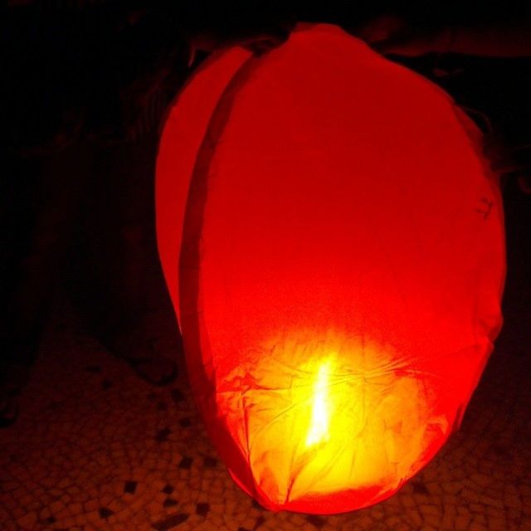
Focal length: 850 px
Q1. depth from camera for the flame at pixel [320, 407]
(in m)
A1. Looking through the camera, the flame at pixel [320, 407] is about 1.39 metres away.

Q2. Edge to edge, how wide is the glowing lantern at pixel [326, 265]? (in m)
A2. The glowing lantern at pixel [326, 265] is roughly 0.55 metres across.

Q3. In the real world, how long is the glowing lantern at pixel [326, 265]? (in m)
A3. The actual length of the glowing lantern at pixel [326, 265] is close to 0.78 metres.

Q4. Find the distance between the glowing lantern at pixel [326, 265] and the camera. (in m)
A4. From the viewpoint of this photo, the glowing lantern at pixel [326, 265] is 1.39 metres away.

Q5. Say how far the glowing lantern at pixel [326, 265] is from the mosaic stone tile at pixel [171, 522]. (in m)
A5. The distance of the glowing lantern at pixel [326, 265] from the mosaic stone tile at pixel [171, 522] is about 0.57 metres.

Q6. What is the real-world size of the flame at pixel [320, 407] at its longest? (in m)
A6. The longest measurement of the flame at pixel [320, 407] is around 0.14 metres.

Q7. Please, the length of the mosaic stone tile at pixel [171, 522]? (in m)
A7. Taking its longest dimension, the mosaic stone tile at pixel [171, 522] measures about 0.07 metres.

